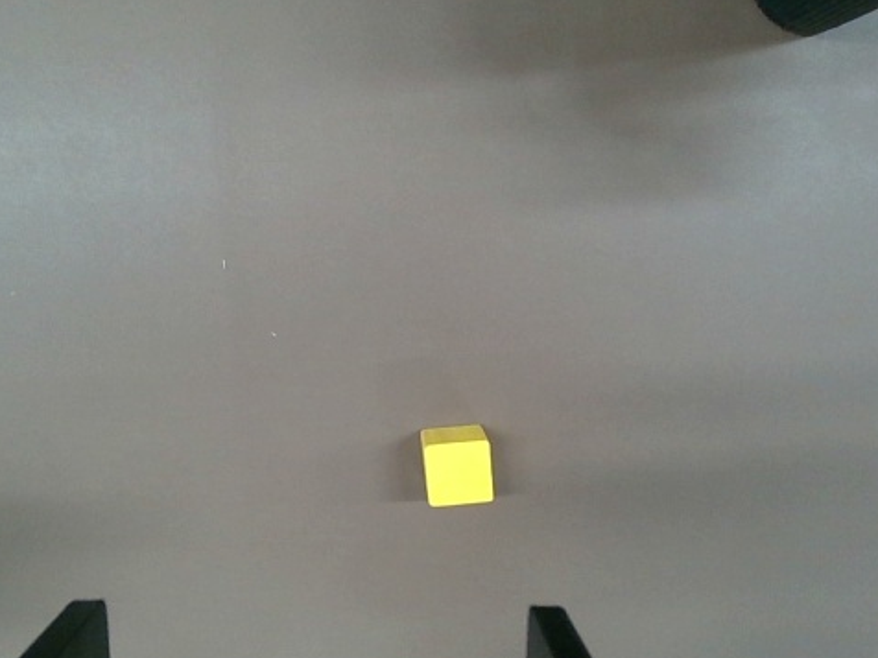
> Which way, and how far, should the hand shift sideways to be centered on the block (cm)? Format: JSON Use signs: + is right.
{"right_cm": 8.0}
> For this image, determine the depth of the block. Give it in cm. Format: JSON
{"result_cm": 53.9}
